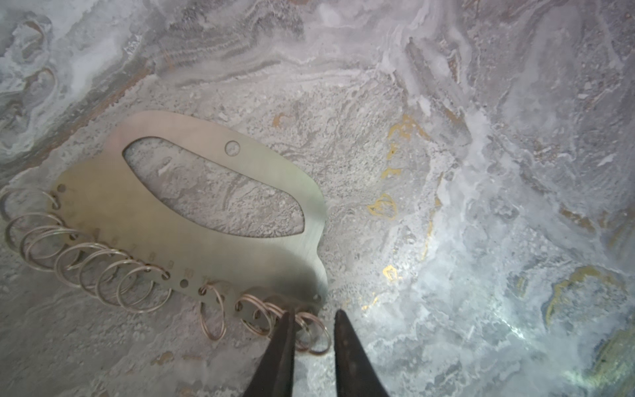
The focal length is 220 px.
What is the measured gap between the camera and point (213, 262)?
0.385ft

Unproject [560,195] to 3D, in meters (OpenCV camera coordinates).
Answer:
(0.143, 0.000, 0.130)

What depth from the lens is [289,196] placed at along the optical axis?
0.405 ft

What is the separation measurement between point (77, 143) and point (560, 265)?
277 millimetres

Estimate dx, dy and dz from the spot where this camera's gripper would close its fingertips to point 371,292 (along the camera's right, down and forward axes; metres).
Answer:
(0.032, -0.001, 0.028)

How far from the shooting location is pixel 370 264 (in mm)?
123

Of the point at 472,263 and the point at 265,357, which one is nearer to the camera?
the point at 265,357

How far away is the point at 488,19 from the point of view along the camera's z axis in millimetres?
135

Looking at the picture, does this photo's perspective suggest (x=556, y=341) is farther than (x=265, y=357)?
Yes

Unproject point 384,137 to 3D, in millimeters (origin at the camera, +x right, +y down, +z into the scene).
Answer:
(40, -31, 128)

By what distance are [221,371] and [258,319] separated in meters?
0.032

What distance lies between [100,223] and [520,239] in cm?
23.1

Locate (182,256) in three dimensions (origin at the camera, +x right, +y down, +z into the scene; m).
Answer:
(-0.069, 0.030, 0.117)

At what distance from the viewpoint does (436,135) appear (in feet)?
0.423

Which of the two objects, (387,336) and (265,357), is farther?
(387,336)

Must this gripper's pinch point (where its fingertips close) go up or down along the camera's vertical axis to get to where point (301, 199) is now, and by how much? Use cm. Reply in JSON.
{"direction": "up", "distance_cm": 4.8}

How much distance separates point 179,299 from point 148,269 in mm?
22

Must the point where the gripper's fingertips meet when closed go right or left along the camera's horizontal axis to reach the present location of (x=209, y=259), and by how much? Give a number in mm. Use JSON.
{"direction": "left", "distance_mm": 55}

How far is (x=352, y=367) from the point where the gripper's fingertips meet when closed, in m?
0.032

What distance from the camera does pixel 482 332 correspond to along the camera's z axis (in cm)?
12.3

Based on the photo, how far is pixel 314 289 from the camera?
12.0 cm

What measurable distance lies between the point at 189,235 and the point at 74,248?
5.9 centimetres

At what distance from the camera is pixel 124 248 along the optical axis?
0.117 metres

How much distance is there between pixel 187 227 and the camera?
11.8 centimetres

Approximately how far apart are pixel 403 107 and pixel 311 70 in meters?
0.056
